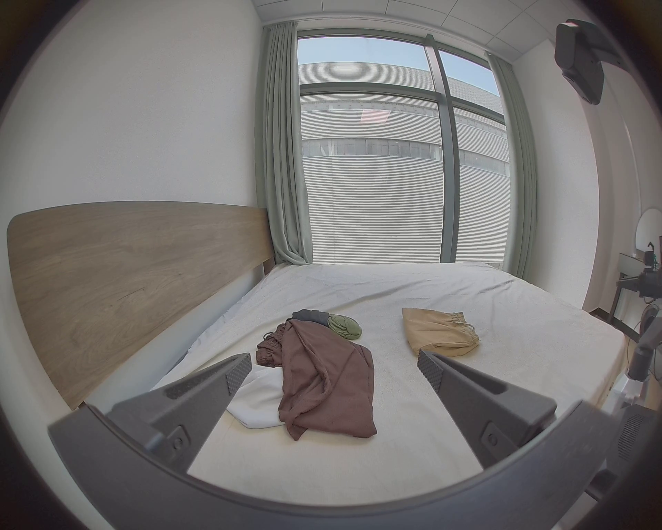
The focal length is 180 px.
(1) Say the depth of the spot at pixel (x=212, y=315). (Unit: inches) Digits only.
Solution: 27
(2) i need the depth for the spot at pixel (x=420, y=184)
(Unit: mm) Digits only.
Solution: 1442
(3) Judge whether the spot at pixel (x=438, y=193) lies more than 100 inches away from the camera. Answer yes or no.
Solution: no
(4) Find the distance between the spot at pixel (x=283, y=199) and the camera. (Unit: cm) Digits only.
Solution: 130
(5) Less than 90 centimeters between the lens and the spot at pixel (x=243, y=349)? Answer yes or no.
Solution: yes
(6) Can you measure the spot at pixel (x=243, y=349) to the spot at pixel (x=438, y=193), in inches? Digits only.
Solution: 73
